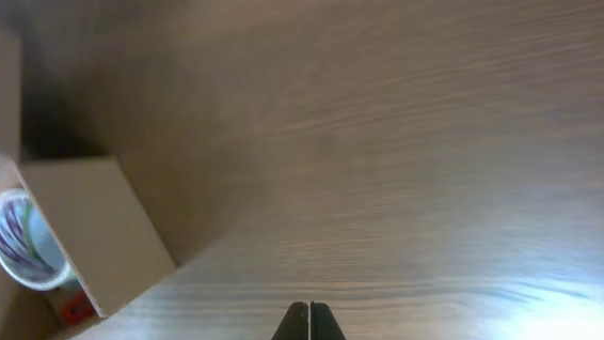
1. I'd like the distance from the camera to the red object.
I'd estimate 0.398 m.
